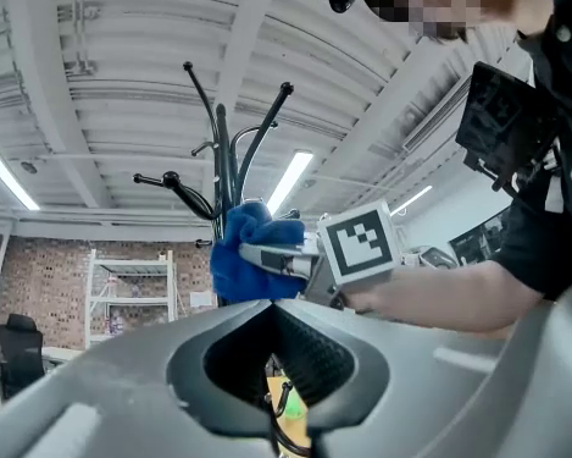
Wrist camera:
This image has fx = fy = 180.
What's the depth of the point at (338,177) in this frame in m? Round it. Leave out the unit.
2.6
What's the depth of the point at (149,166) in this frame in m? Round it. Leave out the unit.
1.9
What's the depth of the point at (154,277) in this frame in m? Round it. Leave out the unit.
2.2
